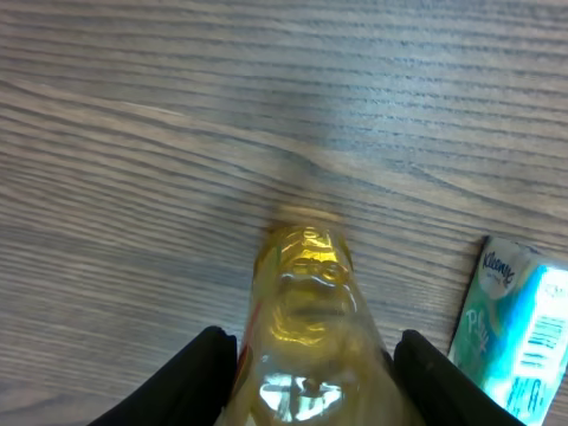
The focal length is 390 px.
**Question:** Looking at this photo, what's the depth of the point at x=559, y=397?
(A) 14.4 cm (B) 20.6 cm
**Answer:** B

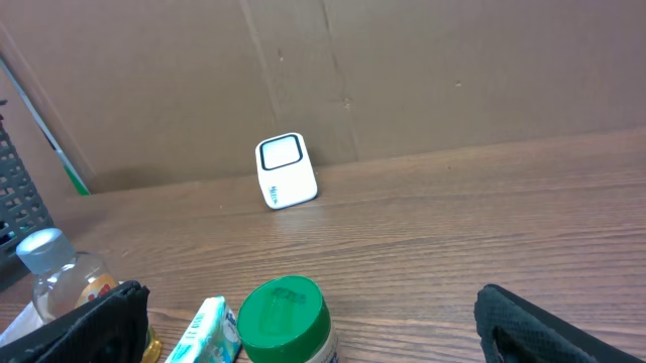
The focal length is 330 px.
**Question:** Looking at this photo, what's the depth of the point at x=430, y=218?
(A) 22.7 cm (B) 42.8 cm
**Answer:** B

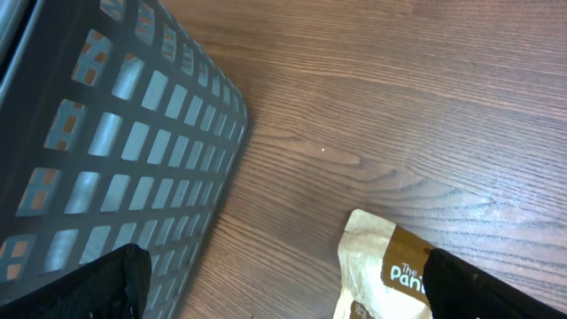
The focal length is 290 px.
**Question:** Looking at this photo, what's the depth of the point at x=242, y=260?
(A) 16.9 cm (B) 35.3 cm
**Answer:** B

